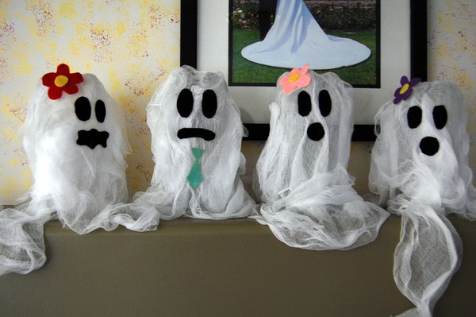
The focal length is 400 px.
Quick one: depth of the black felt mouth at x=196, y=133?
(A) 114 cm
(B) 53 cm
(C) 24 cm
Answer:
B
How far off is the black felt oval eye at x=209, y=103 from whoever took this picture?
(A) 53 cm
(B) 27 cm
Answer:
A
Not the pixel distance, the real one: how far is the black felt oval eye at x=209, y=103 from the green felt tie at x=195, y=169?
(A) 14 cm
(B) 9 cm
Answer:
B
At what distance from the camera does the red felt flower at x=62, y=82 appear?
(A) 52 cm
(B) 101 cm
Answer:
A
